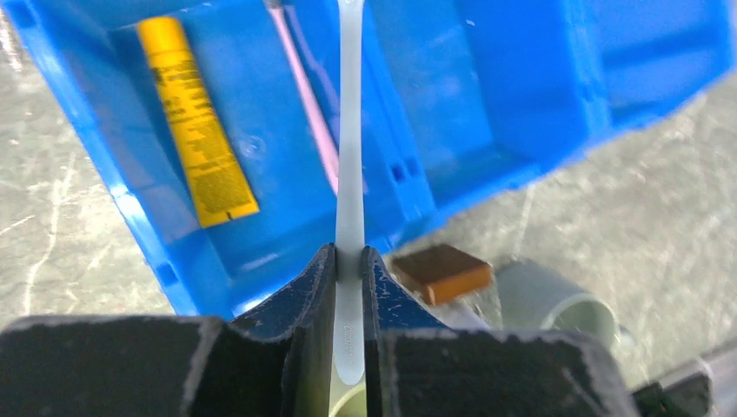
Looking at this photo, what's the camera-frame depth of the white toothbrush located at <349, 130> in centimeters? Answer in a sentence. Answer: From the viewpoint of this photo, the white toothbrush located at <349, 130> is 12.4 cm away.
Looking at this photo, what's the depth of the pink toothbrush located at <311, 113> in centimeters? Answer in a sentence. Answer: From the viewpoint of this photo, the pink toothbrush located at <311, 113> is 30.8 cm away.
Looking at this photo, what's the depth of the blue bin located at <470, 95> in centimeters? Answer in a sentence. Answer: From the viewpoint of this photo, the blue bin located at <470, 95> is 35.7 cm away.
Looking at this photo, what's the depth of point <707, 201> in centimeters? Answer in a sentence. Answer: From the viewpoint of this photo, point <707, 201> is 48.1 cm away.
